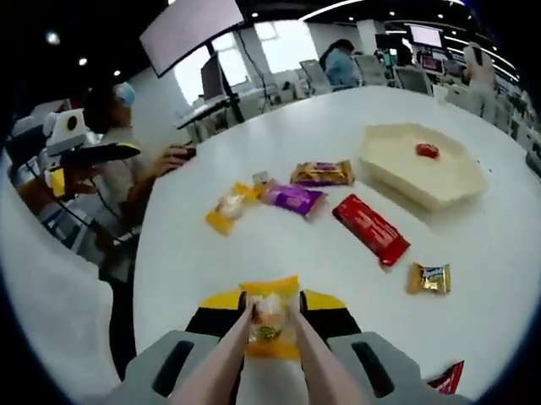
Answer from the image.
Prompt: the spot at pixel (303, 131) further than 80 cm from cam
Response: No

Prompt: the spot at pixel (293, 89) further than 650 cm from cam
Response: No

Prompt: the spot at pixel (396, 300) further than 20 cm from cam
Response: No

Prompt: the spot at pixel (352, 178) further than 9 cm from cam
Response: Yes

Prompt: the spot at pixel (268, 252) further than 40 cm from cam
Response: No

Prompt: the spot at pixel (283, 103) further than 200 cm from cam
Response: Yes

